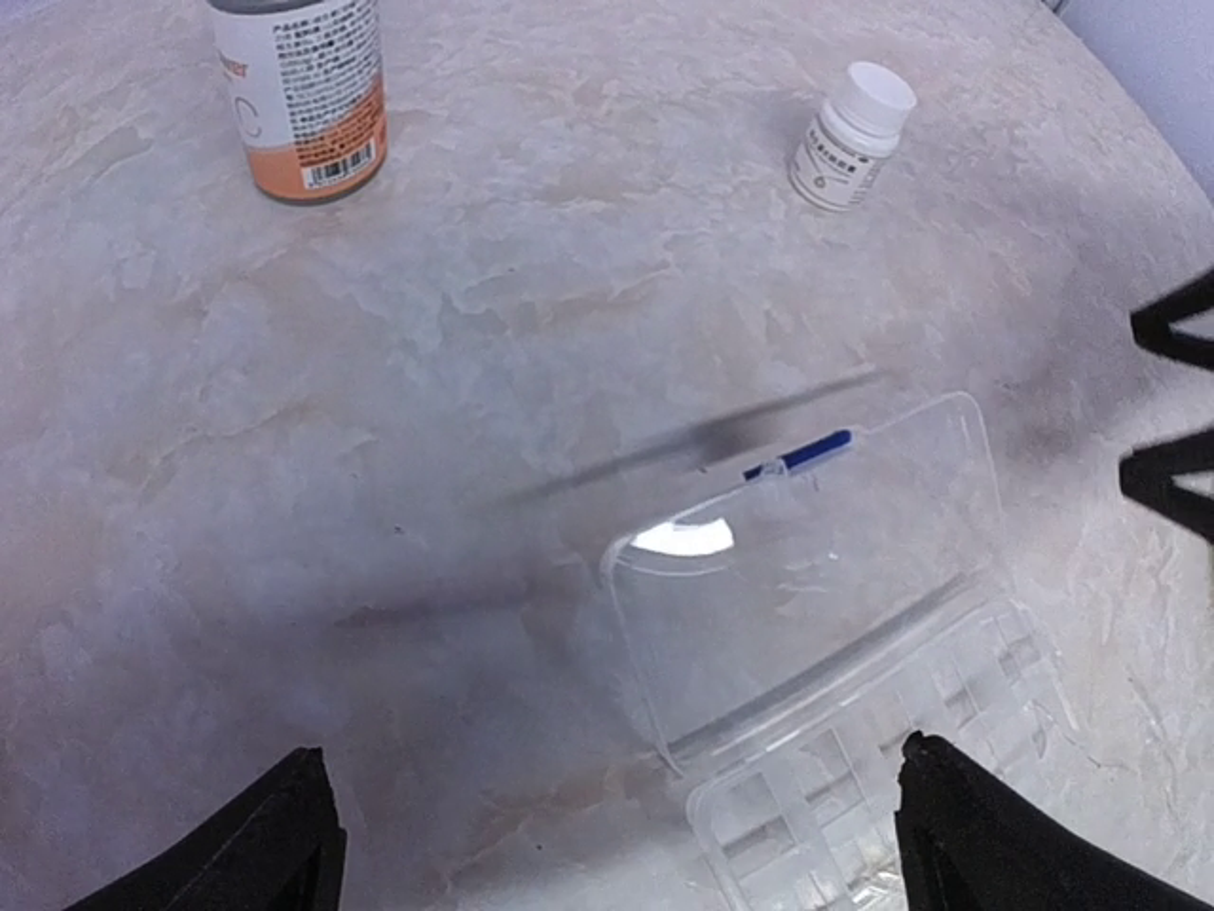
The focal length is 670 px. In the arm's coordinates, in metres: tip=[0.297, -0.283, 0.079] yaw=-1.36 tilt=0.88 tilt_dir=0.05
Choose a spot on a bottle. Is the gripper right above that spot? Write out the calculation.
Bottle: pixel (854, 133)
Going straight down, the gripper lands at: (561, 766)
Offset right in the image ≈ 0.100 m
Offset up in the image ≈ 0.207 m
Image right, in the arm's axes = (cos(yaw), sin(yaw)) = (cos(-1.36), sin(-1.36)) = (0.209, -0.978)
Image up, in the arm's axes = (-sin(yaw), cos(yaw)) = (0.978, 0.209)
Move = offset right · image right + offset up · image up = 0.100 · (0.209, -0.978) + 0.207 · (0.978, 0.209) = (0.223, -0.055) m
Target = tip + move = (0.297, -0.283) + (0.223, -0.055) = (0.520, -0.338) m
Length of the move = √(0.223² + (-0.055)²) = 0.230 m
Lined up (within 0.02 m)? 0.230 ≥ 0.02, so no
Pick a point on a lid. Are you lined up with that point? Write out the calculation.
Lid: pixel (875, 95)
Going straight down, the gripper lands at: (561, 766)
Offset right in the image ≈ 0.102 m
Offset up in the image ≈ 0.208 m
Image right, in the arm's axes = (cos(yaw), sin(yaw)) = (cos(-1.36), sin(-1.36)) = (0.209, -0.978)
Image up, in the arm's axes = (-sin(yaw), cos(yaw)) = (0.978, 0.209)
Move = offset right · image right + offset up · image up = 0.102 · (0.209, -0.978) + 0.208 · (0.978, 0.209) = (0.225, -0.056) m
Target = tip + move = (0.297, -0.283) + (0.225, -0.056) = (0.522, -0.339) m
Length of the move = √(0.225² + (-0.056)²) = 0.232 m
Lined up (within 0.02 m)? 0.232 ≥ 0.02, so no
